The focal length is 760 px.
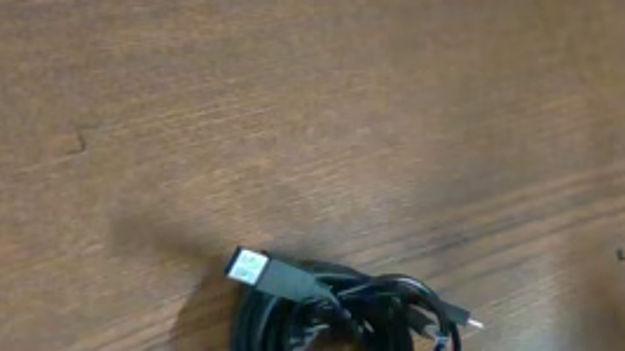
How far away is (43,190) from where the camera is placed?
285 millimetres

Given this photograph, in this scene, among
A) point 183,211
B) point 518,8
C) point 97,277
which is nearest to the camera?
point 97,277

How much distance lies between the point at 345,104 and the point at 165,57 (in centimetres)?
8.5

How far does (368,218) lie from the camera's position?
348 millimetres

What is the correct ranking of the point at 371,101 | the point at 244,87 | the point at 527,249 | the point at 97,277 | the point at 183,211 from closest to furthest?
the point at 97,277
the point at 183,211
the point at 244,87
the point at 371,101
the point at 527,249

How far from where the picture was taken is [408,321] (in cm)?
31.2

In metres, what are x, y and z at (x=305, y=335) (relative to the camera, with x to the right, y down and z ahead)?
(-0.003, 0.066, 0.309)

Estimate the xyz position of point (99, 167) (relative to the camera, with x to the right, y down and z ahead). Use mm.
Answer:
(-82, -3, 297)

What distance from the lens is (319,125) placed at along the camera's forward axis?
0.347 metres

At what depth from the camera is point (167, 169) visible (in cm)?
31.0

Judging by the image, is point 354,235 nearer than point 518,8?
Yes

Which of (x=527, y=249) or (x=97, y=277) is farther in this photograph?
(x=527, y=249)

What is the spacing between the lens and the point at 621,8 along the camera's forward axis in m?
0.460

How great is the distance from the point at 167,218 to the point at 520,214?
186 millimetres

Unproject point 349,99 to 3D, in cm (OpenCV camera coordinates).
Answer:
(1.7, -3.4, 35.7)

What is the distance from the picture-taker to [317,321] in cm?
30.8

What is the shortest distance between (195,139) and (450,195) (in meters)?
0.130

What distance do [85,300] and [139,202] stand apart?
0.044 metres

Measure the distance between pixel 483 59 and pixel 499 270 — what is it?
10.9 centimetres

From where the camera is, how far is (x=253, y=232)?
321 mm

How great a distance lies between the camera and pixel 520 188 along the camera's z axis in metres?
0.394

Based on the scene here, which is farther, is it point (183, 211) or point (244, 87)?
point (244, 87)

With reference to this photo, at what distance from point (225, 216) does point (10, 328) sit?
95 millimetres
